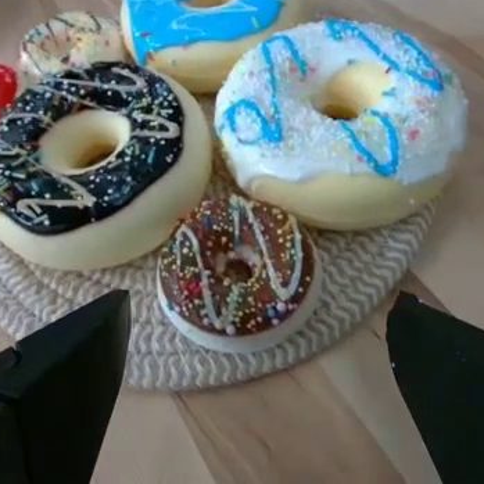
The breadth of the brown sprinkled donut at (239, 264) is about 4 centimeters.
The breadth of the pale donut at (350, 169) is about 8 centimeters.
By my estimate, the brown sprinkled donut at (239, 264) is 13 centimeters from the camera.
The z-distance from the camera to the pale donut at (350, 169) is 12 centimeters.
